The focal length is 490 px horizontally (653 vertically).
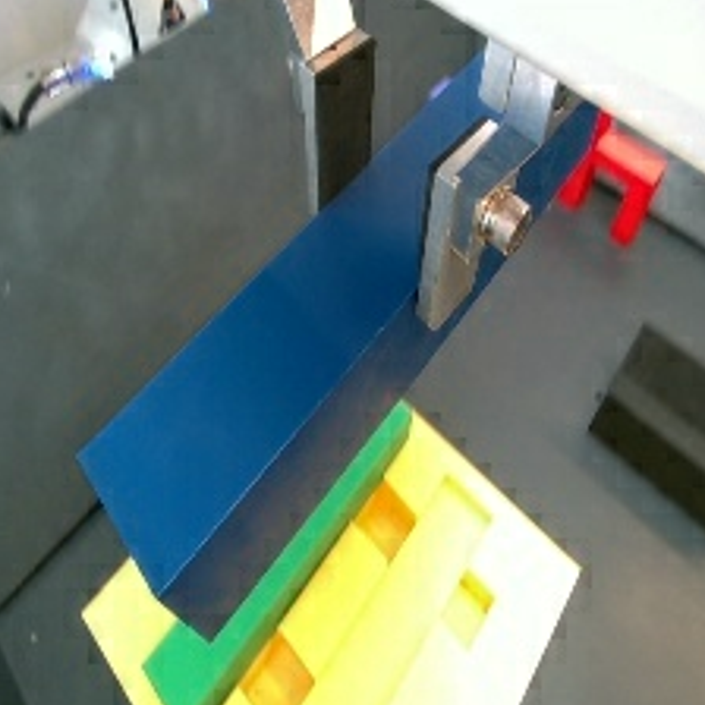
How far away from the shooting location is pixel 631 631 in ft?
1.165

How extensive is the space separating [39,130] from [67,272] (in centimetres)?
8.1

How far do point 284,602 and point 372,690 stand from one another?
6.6cm

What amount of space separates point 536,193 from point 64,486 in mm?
376

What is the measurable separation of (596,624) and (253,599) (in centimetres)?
24.8

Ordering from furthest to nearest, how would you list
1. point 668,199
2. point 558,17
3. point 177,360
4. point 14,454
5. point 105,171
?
point 668,199 → point 105,171 → point 14,454 → point 177,360 → point 558,17

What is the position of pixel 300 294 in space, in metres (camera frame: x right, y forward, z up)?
(-0.016, 0.154, 0.014)

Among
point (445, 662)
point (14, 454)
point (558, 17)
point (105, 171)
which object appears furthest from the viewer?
point (105, 171)

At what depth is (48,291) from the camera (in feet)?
1.231

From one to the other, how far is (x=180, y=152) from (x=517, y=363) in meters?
0.335

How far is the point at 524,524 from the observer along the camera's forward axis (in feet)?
1.106

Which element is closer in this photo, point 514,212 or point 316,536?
point 514,212

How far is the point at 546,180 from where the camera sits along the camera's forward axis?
19.7 cm

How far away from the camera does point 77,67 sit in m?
0.560

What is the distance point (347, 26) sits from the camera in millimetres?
148

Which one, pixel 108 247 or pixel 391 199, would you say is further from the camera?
pixel 108 247

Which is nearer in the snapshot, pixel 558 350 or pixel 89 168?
pixel 89 168

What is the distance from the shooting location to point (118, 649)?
1.004 feet

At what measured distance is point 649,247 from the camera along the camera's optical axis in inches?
20.53

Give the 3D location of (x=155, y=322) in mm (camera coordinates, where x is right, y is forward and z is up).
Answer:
(-167, 419, 19)

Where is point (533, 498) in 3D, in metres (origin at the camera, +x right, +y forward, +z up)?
(0.147, 0.401, -0.089)

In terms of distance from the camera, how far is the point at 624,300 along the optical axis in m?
0.490

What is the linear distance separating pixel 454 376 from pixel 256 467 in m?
0.346
